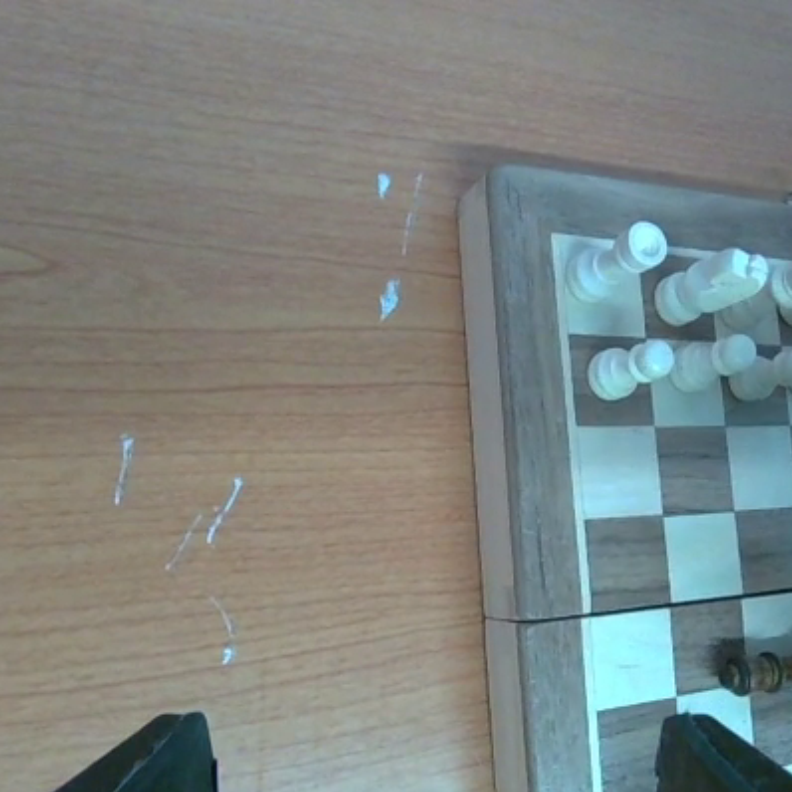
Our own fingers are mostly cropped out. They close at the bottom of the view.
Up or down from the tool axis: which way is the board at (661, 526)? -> Down.
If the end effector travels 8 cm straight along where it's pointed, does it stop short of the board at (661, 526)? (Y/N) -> Y.
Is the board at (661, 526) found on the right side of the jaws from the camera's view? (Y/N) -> Y.
